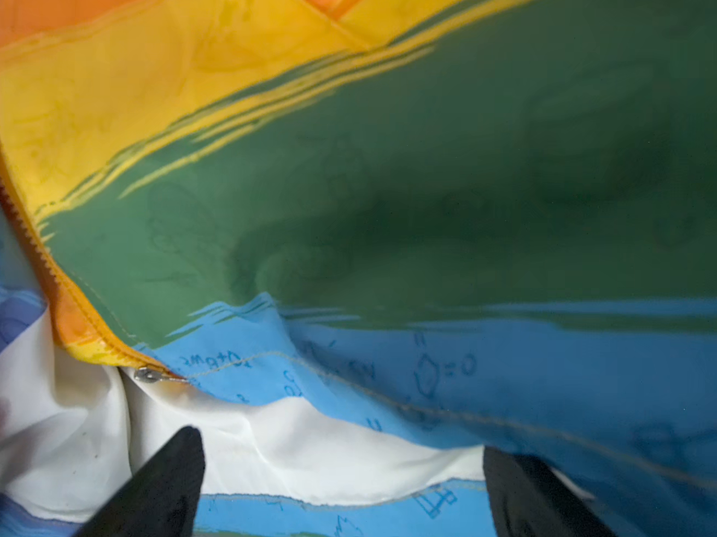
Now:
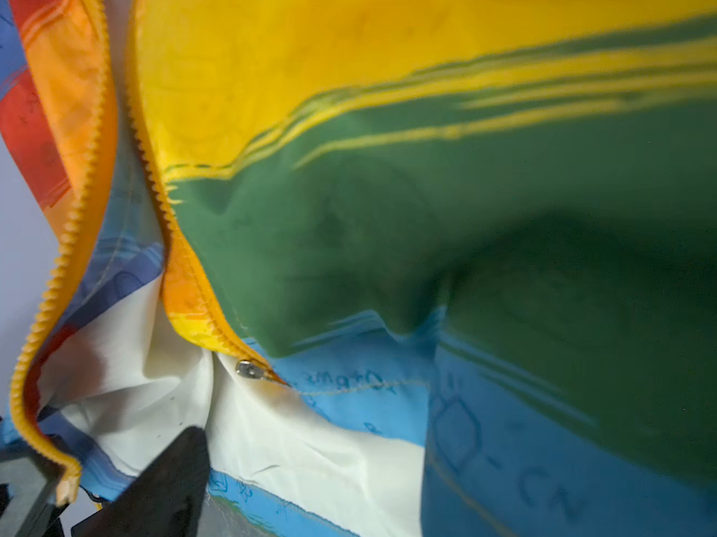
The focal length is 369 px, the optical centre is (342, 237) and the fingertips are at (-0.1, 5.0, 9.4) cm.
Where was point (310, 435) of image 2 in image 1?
[212, 418]
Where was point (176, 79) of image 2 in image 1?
[17, 137]
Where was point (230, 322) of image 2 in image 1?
[118, 334]
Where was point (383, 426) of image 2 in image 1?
[250, 395]
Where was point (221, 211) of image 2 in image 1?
[84, 236]
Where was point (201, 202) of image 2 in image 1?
[66, 230]
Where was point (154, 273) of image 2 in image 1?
[37, 313]
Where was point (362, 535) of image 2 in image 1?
[269, 492]
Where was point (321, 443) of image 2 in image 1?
[220, 421]
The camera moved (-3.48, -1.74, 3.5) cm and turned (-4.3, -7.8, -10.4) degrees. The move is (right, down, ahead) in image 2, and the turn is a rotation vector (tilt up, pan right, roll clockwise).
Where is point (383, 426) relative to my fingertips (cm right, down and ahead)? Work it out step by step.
Match in image 1: (250, 395)
Lens distortion: small
Corrected for the turn = (250, 395) rotated by (4.3, 7.8, 10.4) degrees = (281, 346)
Disparity in x = 281 - 383 = -102 px
Pixels from centre = 281 - 342 = -61 px
Depth = (focal length * move right - pixels from centre * move ahead) / disparity = (369 * (-3.48) - (-61) * 3.5) / (-102) = (-1284.12 - (-213.5)) / (-102) = -1070.62 / (-102) = 10.5 cm
Right of the camera ≈ 1.2 cm
Down from the camera ≈ 5.1 cm
Offset = (right, down, depth) - fingertips = (1.2, 5.1, 10.5) - (-0.1, 5.0, 9.4) = (1.3, 0.1, 1.1) cm
Would closing now pinch that exact spot? maybe
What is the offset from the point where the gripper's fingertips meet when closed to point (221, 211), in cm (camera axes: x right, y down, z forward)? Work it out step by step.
Match in image 1: (84, 236)
Lens distortion: small
Corrected for the turn = (84, 236) rotated by (4.3, 7.8, 10.4) degrees = (157, 171)
Disparity in x = 157 - 221 = -64 px
Pixels from centre = 157 - 342 = -185 px
Depth = (focal length * move right - pixels from centre * move ahead) / disparity = (369 * (-3.48) - (-185) * 3.5) / (-64) = (-1284.12 - (-647.5)) / (-64) = -636.62 / (-64) = 9.9 cm
Right of the camera = (x - centre x) * depth / focal length = (221 - 342) * 9.9 / 369 = -3.2 cm
Down from the camera = (y - centre y) * depth / focal length = (211 - 237) * 9.9 / 369 = -0.7 cm
Offset = (right, down, depth) - fingertips = (-3.2, -0.7, 9.9) - (-0.1, 5.0, 9.4) = (-3.1, -5.7, 0.5) cm
Would closing now pinch that exact spot? no
